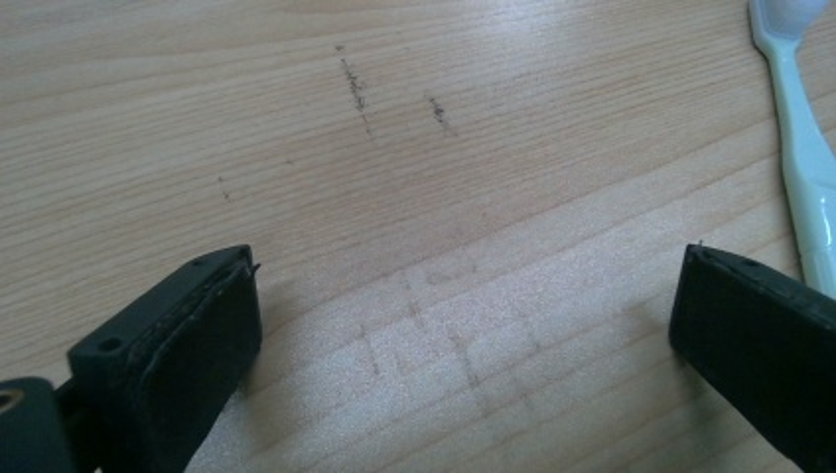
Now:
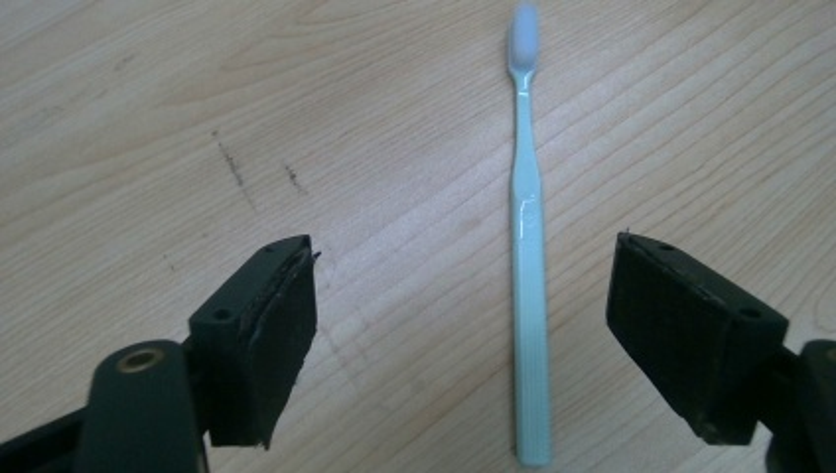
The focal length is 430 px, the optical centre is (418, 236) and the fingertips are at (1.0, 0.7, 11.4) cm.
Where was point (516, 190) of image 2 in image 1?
[804, 176]
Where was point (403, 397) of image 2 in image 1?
out of view
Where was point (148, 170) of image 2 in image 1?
[236, 73]
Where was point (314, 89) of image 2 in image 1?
[483, 24]
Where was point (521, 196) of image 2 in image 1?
[816, 183]
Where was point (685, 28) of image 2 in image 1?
out of view
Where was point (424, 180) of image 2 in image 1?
[639, 147]
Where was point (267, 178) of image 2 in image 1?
[400, 107]
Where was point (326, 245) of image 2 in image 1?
[478, 207]
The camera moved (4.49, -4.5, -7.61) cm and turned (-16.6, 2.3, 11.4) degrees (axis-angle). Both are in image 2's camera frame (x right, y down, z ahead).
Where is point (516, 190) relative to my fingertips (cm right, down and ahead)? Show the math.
In image 1: (804, 176)
Lens distortion: small
Corrected for the turn = (804, 176) rotated by (16.6, -2.3, -11.4) degrees = (782, -38)
Shift in x = 782 - 516 = 266 px
Pixels from centre = 782 - 418 = 364 px
Depth = (focal length × move right - pixels from centre × move ahead) / shift = (430 × 4.49 - 364 × (-7.61)) / 266 = (1930.7 - (-2770.04)) / 266 = 4700.74 / 266 = 17.7 cm
Right of the camera = (x - centre x) × depth / focal length = (516 - 418) × 17.7 / 430 = 4.0 cm
Down from the camera = (y - centre y) × depth / focal length = (190 - 236) × 17.7 / 430 = -1.9 cm
From the fingertips = (right, down, depth) - fingertips = (4.0, -1.9, 17.7) - (1.0, 0.7, 11.4) = (3.0, -2.6, 6.3) cm
If I closed now, would that point be between the fingertips? no
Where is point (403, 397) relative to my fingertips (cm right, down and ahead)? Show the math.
In image 1: out of view, so can't triangulate
Depth ≈ 16.9 cm
Right of the camera = (x - centre x) × depth / focal length = (403 - 418) × 16.9 / 430 = -0.6 cm
Down from the camera = (y - centre y) × depth / focal length = (397 - 236) × 16.9 / 430 = 6.3 cm
From the fingertips = (right, down, depth) - fingertips = (-0.6, 6.3, 16.9) - (1.0, 0.7, 11.4) = (-1.6, 5.6, 5.5) cm
If I closed now, would that point be between the fingertips? no
